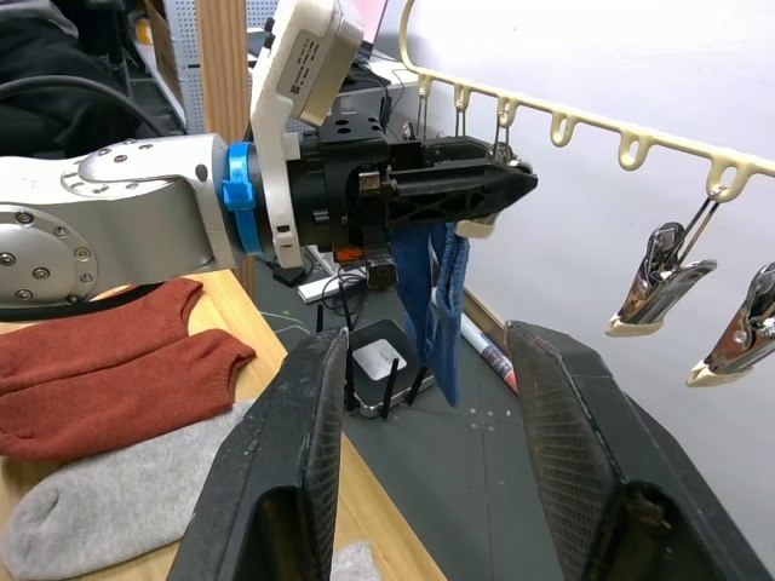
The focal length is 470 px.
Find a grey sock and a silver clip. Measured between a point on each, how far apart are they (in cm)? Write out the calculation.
Grey sock: at (109, 508), depth: about 29.9 cm
Silver clip: at (662, 281), depth: about 20.5 cm
Gap across the image: about 33.4 cm
Depth gap = 29.9 - 20.5 = 9.4 cm
Straight-line distance = sqrt(gap across the image^2 + depth gap^2) = sqrt(33.4^2 + 9.4^2) = 34.7 cm
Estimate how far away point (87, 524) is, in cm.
29.0
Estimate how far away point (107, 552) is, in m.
0.28
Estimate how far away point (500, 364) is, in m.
1.20
